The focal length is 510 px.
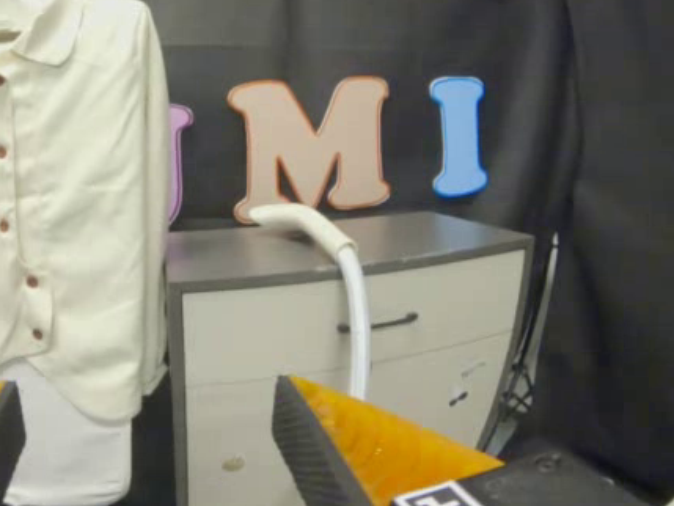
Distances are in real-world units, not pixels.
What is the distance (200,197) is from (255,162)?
0.137 m

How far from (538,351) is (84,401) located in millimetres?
1320

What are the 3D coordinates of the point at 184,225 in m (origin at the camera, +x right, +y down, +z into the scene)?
(-0.302, -0.061, 0.995)

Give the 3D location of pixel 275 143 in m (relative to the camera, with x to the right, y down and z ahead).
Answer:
(-0.119, -0.251, 1.012)

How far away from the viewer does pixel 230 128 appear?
3.186ft

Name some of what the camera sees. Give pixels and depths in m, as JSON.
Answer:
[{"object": "cream shirt", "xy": [13, 205], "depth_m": 0.521}, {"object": "pale cabinet", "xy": [461, 307], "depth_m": 0.726}, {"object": "white board", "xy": [71, 453], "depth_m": 0.555}, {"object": "drawer handle", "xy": [395, 322], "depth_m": 0.677}]

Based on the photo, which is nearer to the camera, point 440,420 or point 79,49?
point 79,49

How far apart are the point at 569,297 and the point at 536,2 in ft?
2.929

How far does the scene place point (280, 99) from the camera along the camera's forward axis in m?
0.992

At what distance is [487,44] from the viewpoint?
3.737ft

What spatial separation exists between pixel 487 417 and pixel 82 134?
0.814 m

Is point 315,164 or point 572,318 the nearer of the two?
point 315,164

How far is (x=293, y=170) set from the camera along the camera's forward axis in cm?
104.0

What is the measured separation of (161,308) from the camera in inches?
24.81

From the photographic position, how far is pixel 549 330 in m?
1.435

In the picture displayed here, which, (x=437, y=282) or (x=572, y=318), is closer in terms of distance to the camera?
(x=437, y=282)

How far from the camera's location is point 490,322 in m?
0.760

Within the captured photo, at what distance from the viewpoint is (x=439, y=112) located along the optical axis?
1.121 m
